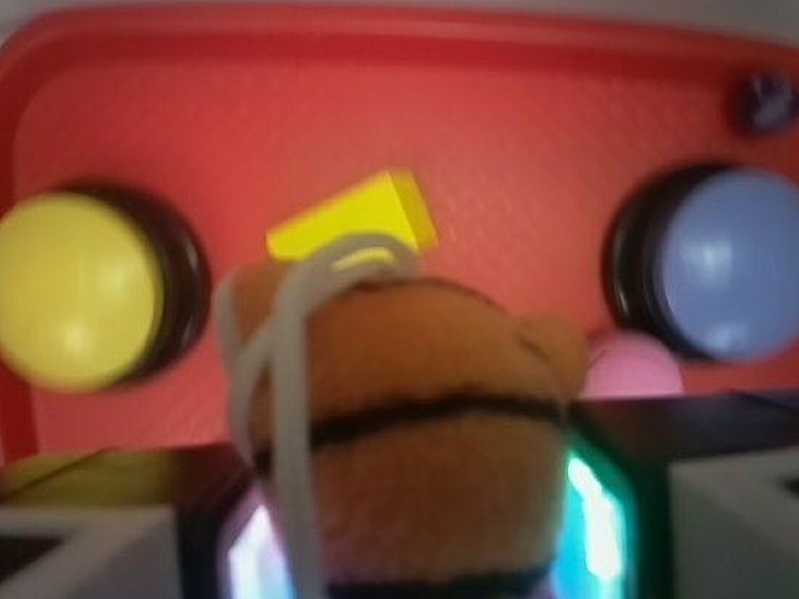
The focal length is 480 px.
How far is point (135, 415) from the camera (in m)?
0.20
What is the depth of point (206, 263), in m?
0.19
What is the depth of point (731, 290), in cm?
16.9
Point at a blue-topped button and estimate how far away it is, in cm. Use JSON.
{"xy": [733, 260], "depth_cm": 16.7}
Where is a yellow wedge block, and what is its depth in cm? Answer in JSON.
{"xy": [355, 216], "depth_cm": 17.4}
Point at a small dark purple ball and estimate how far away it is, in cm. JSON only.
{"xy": [769, 97], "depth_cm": 17.3}
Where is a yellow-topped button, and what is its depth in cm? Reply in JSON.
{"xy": [72, 290], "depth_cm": 16.2}
